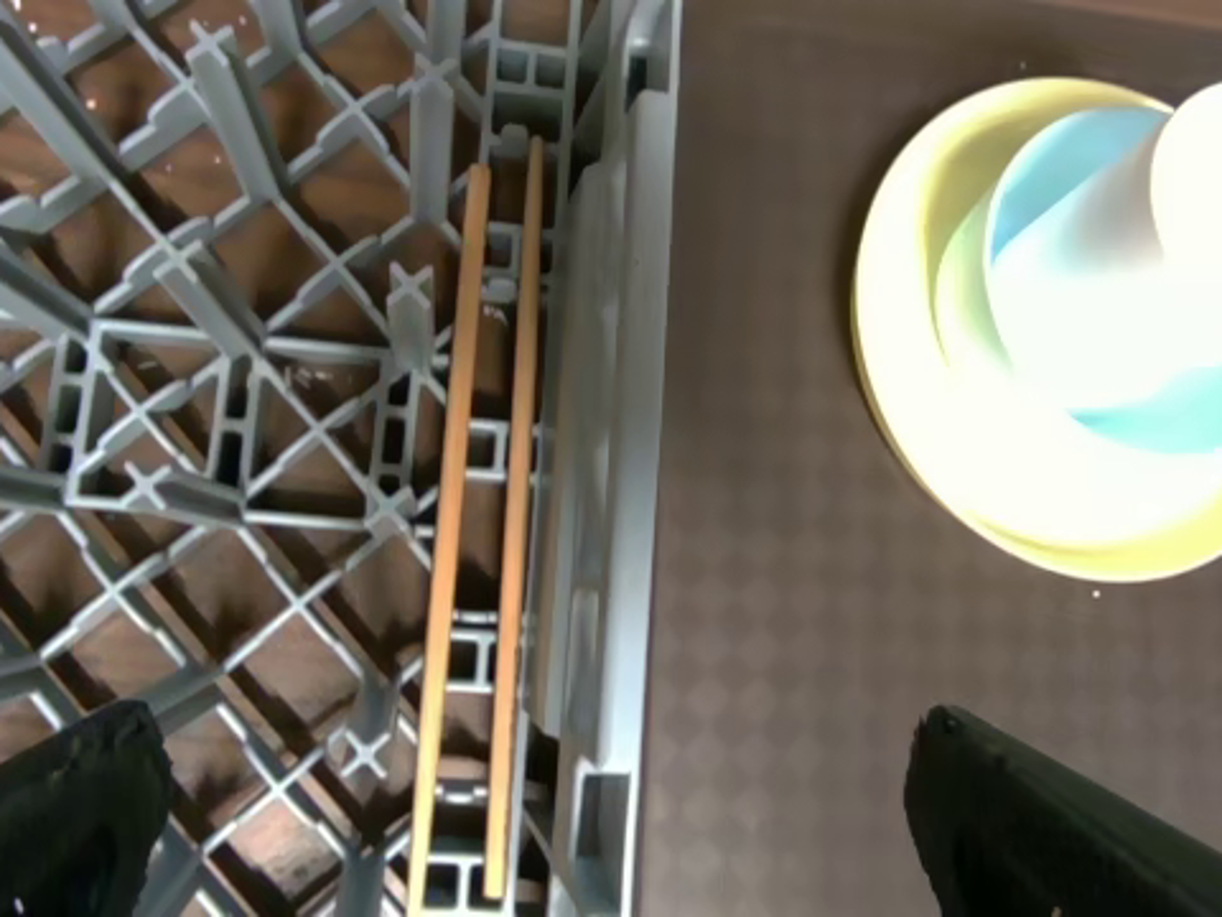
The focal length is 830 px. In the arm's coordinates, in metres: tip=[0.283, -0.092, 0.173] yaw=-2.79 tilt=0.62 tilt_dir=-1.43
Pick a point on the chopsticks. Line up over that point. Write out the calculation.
Chopsticks: at (451, 510)
Spot straight below the gripper: (444, 647)
Gap right in the picture ≈ 0.001 m
Gap up in the picture ≈ 0.042 m
Picture right, in the arm's axes = (cos(yaw), sin(yaw)) = (cos(-2.79), sin(-2.79)) = (-0.939, -0.344)
Picture up, in the arm's axes = (-sin(yaw), cos(yaw)) = (0.344, -0.939)
Move = gap right × picture right + gap up × picture up = 0.001 × (-0.939, -0.344) + 0.042 × (0.344, -0.939) = (0.014, -0.040) m
Goal = tip + move = (0.283, -0.092) + (0.014, -0.040) = (0.297, -0.132) m
Distance to move = √(0.014² + (-0.040)²) = 0.042 m
Lined up to begin with (within 0.02 m)? 0.042 ≥ 0.02, so no
